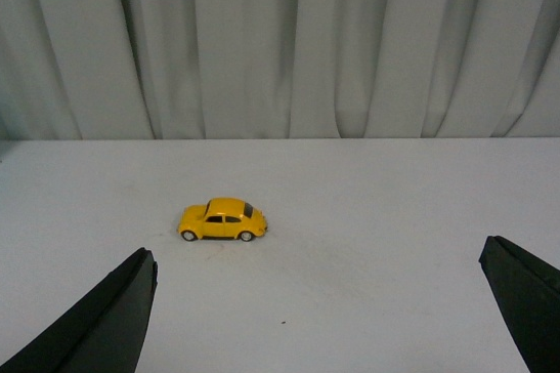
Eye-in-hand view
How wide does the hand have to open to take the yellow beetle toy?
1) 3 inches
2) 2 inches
2
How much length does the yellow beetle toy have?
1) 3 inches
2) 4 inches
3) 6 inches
2
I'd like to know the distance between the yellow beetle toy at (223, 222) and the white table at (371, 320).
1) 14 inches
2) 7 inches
2
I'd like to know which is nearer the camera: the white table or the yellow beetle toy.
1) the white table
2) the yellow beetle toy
1
